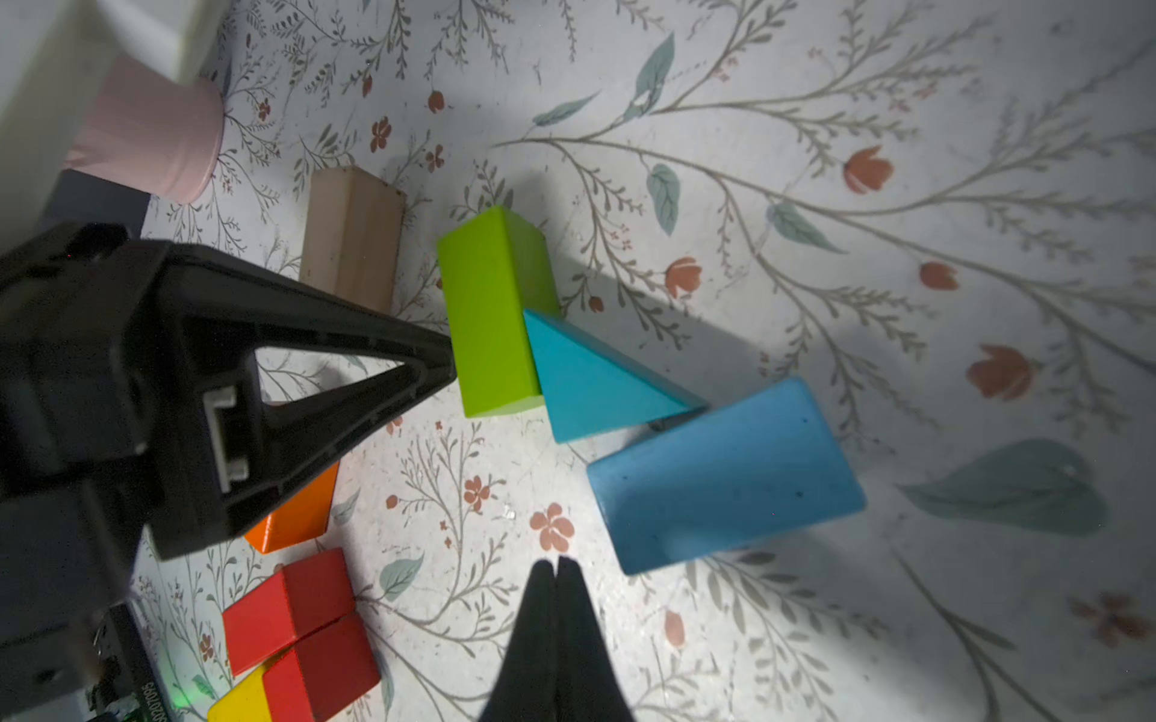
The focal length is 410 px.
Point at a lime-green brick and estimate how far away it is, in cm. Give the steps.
Position in the image: (491, 257)
Endpoints: (448, 320), (557, 300)
Apparent size = √((557 - 448)² + (320 - 300)²) = 111 px
Real size ≈ 3.8 cm
Depth = focal length × real size / apparent size = 410 × 3.8 / 111 = 14.0 cm
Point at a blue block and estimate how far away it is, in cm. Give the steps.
Position in the image: (748, 475)
Endpoints: (606, 524), (836, 440)
Apparent size = √((836 - 606)² + (524 - 440)²) = 245 px
Real size ≈ 5.6 cm
Depth = focal length × real size / apparent size = 410 × 5.6 / 245 = 9.4 cm
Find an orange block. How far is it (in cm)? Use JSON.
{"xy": [298, 522], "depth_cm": 19.4}
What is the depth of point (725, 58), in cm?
13.0
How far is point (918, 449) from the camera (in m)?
0.101
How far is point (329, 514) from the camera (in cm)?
20.6
